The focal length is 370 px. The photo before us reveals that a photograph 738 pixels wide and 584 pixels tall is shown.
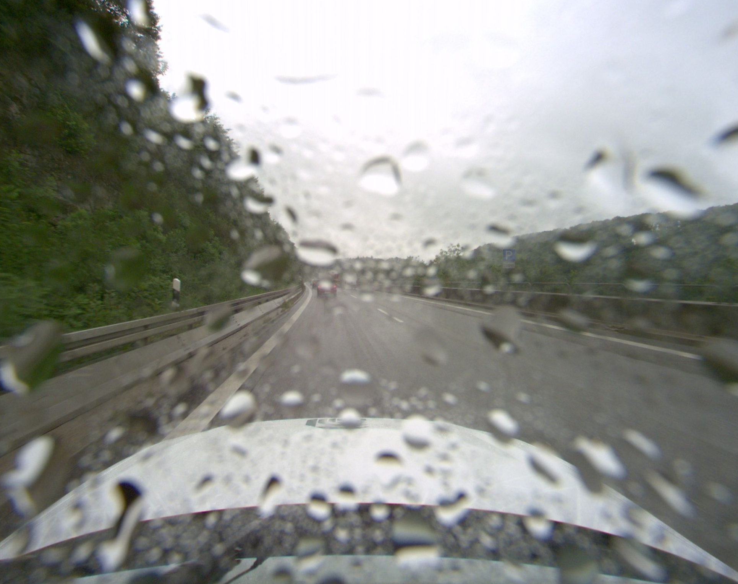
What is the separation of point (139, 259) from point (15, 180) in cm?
366

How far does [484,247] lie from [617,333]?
847 cm

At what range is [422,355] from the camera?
24.8 feet

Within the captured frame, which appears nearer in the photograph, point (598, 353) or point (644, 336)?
point (598, 353)

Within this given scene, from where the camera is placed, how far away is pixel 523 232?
18261 mm

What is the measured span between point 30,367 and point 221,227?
111 feet

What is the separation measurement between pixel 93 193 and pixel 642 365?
16618mm

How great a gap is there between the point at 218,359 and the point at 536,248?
51.7 feet

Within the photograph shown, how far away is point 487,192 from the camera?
18240 millimetres

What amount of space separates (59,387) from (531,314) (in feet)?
47.3

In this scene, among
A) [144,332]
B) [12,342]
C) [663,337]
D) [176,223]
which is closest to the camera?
[12,342]

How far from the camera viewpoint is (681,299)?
9.95 metres

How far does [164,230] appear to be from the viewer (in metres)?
18.6

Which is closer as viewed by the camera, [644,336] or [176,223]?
[644,336]

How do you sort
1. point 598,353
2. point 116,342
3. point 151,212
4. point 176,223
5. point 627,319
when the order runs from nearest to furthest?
point 116,342 → point 598,353 → point 627,319 → point 151,212 → point 176,223

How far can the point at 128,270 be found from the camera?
9757 mm

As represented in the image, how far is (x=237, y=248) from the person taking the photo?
114 ft

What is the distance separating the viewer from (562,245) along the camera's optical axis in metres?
17.8

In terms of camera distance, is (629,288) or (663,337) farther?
(629,288)

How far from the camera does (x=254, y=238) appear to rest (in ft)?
163

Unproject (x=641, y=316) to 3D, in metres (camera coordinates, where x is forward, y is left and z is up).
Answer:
(10.59, -7.08, -0.62)

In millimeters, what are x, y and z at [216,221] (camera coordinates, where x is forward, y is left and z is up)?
(34190, 14847, 6707)

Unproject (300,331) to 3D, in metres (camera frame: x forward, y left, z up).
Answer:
(11.01, 2.10, -1.17)
